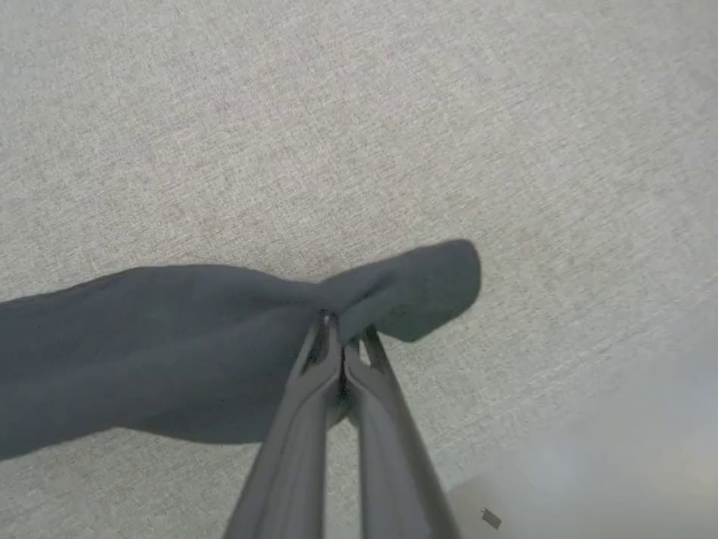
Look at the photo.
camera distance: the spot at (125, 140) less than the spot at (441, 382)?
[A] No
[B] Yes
[A]
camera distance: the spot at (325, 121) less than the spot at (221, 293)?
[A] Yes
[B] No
[B]
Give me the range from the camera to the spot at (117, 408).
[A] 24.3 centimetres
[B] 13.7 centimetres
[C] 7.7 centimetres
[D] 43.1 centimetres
[B]
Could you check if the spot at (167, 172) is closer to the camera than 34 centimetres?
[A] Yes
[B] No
[A]
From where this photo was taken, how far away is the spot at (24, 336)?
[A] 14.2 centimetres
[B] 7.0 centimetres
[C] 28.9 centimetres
[A]
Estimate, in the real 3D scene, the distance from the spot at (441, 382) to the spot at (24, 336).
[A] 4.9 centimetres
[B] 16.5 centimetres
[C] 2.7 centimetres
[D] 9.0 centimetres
[B]
